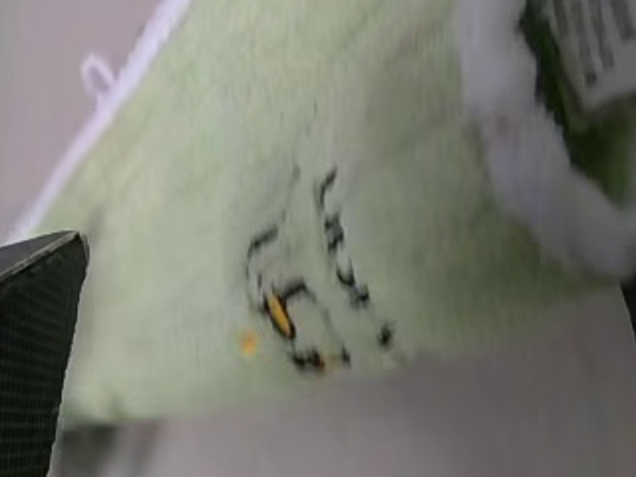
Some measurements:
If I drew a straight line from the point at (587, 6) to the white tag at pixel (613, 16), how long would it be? 0.003 meters
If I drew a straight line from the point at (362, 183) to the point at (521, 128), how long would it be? 0.025 meters
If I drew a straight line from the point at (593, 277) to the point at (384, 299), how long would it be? 0.027 meters
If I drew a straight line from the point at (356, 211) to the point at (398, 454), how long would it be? 0.051 meters
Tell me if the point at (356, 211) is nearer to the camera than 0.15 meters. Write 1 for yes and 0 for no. 1
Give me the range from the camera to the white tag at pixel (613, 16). 0.083 meters
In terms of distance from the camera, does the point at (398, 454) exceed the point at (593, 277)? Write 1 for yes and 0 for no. 1
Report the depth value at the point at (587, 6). 0.084 meters
